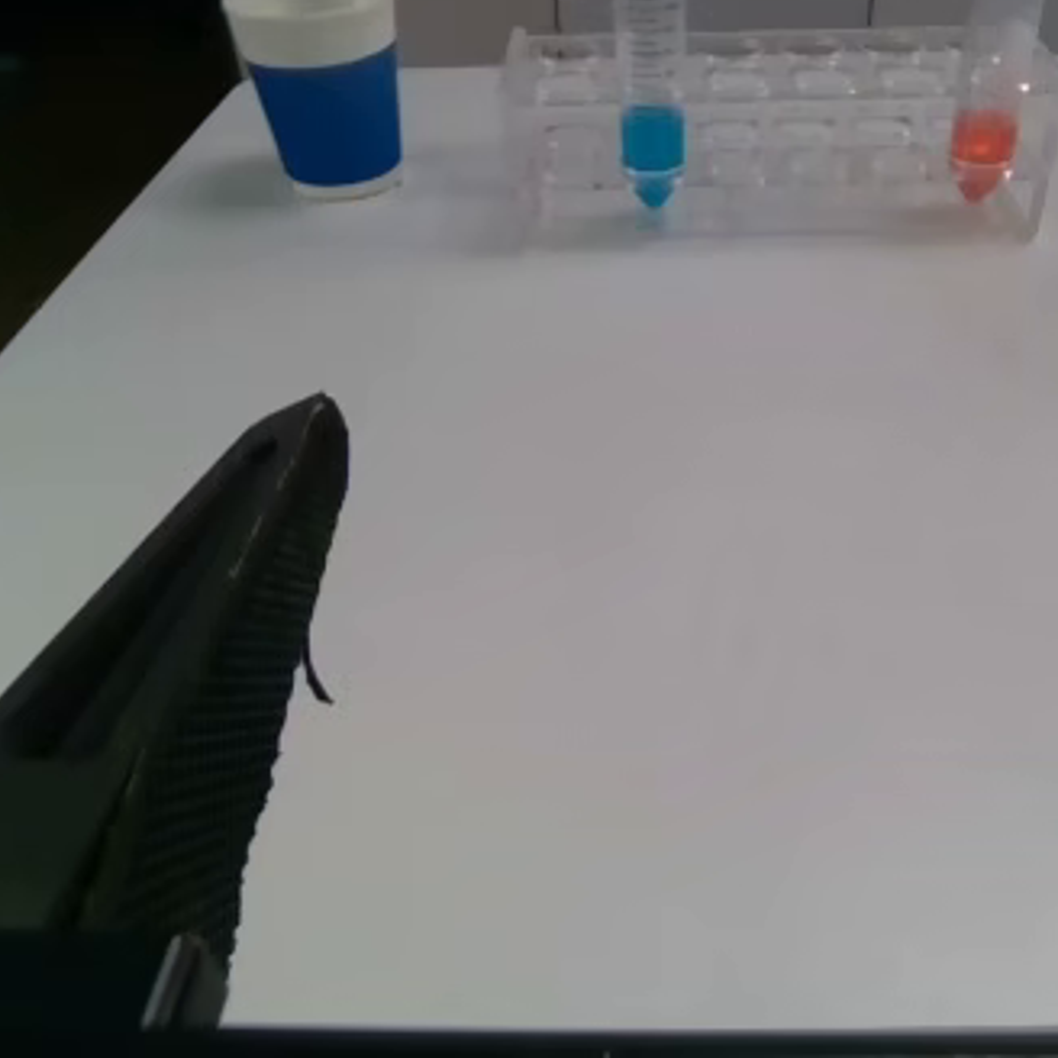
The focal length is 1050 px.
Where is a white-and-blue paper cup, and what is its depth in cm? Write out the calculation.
Position in the image: (349, 143)
Edge pixels: (255, 87), (394, 83)
Size in the image = √((394 - 255)² + (87 - 83)²) = 139 px
True size ≈ 6.3 cm
Depth = focal length · true size / size in the image = 1050 · 6.3 / 139 = 47.6 cm
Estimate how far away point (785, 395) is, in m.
0.382
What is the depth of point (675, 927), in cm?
23.3
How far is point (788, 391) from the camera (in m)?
0.384
